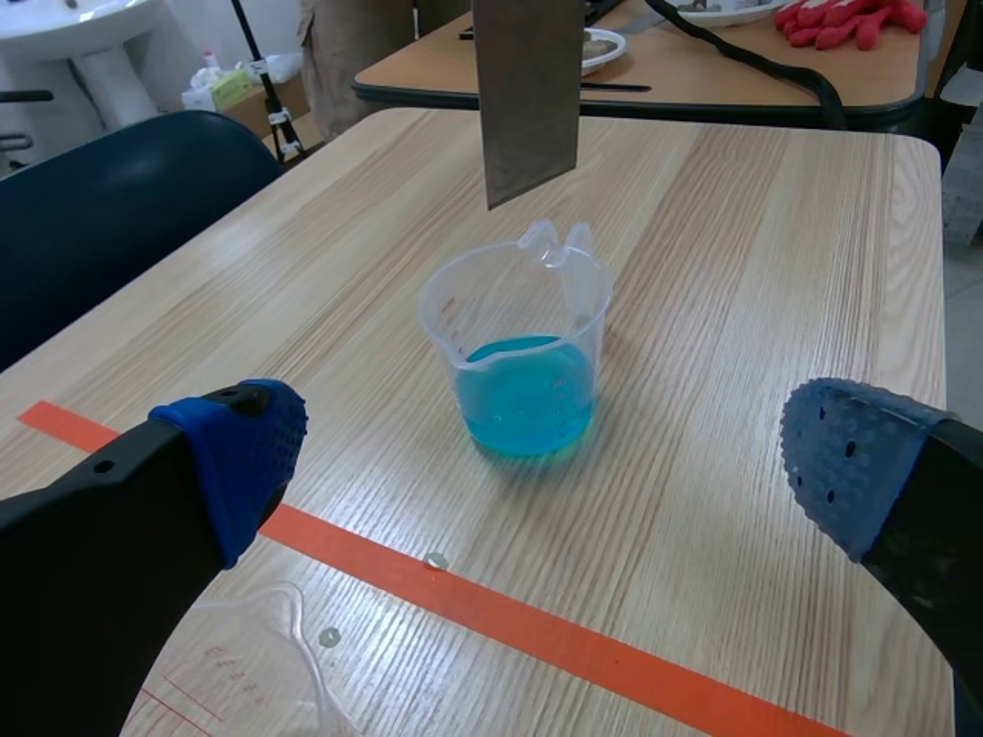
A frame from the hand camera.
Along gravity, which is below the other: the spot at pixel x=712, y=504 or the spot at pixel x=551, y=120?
the spot at pixel x=712, y=504
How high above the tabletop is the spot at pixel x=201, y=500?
roughly 18.9 cm
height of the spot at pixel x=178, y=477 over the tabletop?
roughly 19.6 cm
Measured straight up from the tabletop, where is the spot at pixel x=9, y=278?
roughly 2.5 cm
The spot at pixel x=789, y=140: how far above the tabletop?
roughly 0.0 cm
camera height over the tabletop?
roughly 25.8 cm
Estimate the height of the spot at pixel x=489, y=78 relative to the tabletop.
roughly 19.5 cm
